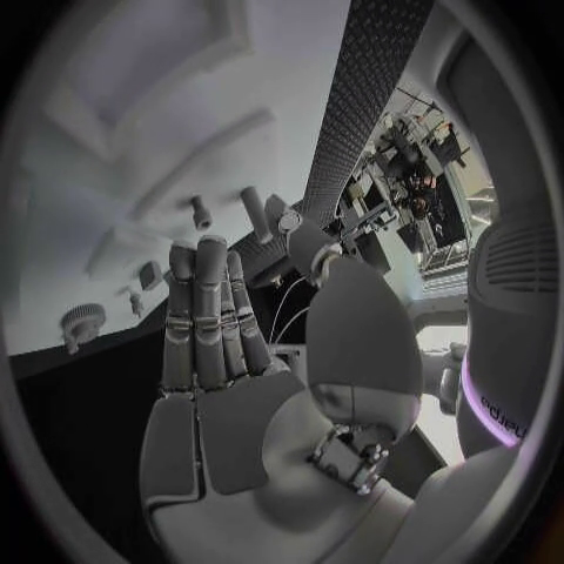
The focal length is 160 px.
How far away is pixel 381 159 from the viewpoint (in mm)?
1739

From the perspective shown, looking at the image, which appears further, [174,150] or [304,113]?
[304,113]

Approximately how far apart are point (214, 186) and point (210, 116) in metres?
0.052

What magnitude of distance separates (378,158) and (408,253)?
1759 mm

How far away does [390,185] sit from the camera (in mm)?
2062

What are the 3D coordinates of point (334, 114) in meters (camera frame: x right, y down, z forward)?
(0.055, -0.130, 0.115)

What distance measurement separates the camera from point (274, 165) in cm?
13.8

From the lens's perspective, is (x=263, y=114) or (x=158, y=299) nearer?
(x=263, y=114)

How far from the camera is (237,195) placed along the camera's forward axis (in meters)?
0.146

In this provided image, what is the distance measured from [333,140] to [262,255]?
0.317 m

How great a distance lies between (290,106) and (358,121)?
0.371 feet

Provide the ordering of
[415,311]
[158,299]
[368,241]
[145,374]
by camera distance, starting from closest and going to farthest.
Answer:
1. [158,299]
2. [145,374]
3. [368,241]
4. [415,311]

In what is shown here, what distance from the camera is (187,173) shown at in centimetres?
8.7

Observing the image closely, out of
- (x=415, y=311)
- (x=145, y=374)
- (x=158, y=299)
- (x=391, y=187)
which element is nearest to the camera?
(x=158, y=299)

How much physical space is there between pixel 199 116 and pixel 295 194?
0.181 metres

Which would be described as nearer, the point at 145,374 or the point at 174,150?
the point at 174,150

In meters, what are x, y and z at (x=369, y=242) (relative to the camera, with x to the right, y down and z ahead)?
(0.747, -0.249, 1.145)

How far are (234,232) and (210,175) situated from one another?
0.113 metres

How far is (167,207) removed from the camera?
97 millimetres

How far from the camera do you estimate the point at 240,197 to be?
0.495 ft

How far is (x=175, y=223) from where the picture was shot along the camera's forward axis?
0.118m

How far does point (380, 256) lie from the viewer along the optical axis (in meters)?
1.124

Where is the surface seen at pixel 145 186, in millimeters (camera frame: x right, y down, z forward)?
(-83, -47, 71)
